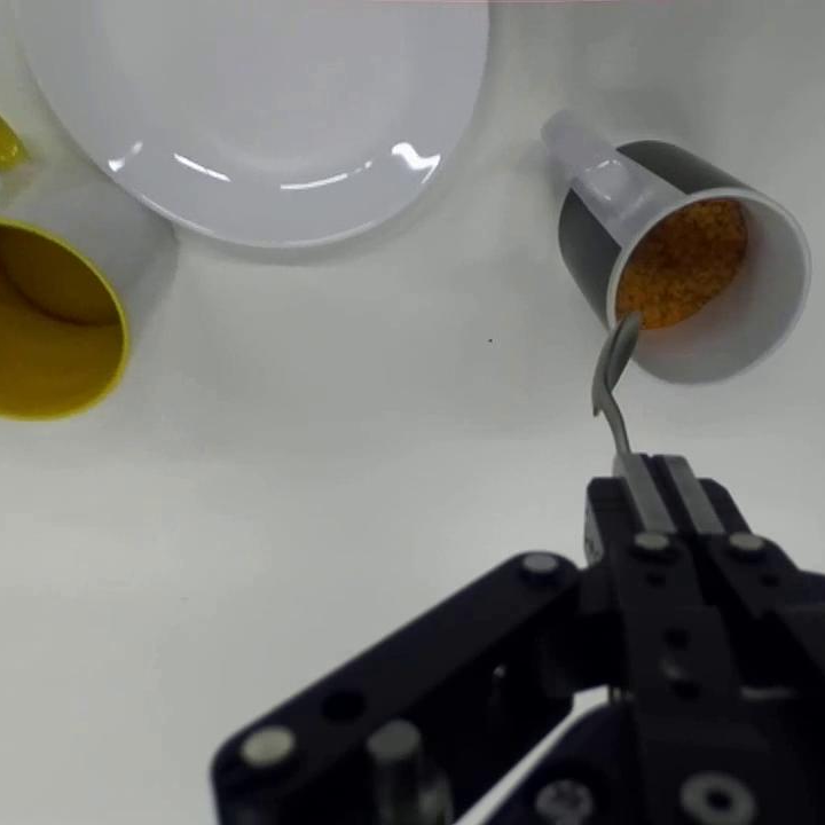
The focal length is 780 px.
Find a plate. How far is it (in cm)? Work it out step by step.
Position in the image: (267, 112)
Edges: (62, 124), (468, 124)
Span in pixels = 468 − 62 = 406 px
Actual span ≈ 17.7 cm
Depth = focal length × actual span ÷ span in pixels = 780 × 17.7 ÷ 406 = 34.0 cm
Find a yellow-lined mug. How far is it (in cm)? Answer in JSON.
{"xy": [29, 276], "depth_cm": 37.8}
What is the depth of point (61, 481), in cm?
43.6
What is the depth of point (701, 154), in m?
0.402
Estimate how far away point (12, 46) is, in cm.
33.2
